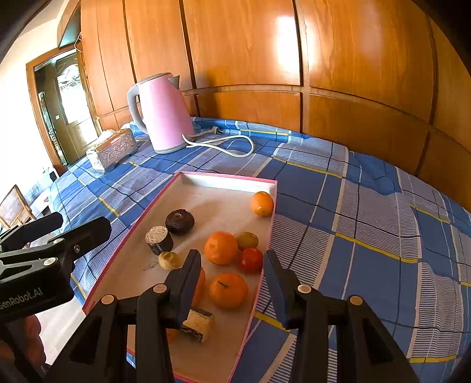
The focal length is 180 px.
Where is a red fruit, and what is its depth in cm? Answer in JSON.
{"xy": [250, 258], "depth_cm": 19.7}
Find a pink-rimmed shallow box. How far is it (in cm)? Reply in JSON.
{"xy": [218, 200], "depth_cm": 30.8}
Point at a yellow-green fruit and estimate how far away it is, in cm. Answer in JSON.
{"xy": [246, 238], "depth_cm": 21.8}
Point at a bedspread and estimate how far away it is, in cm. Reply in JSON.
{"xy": [360, 226], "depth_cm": 23.9}
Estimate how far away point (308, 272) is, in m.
0.197
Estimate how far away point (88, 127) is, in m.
2.069
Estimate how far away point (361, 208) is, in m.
0.264
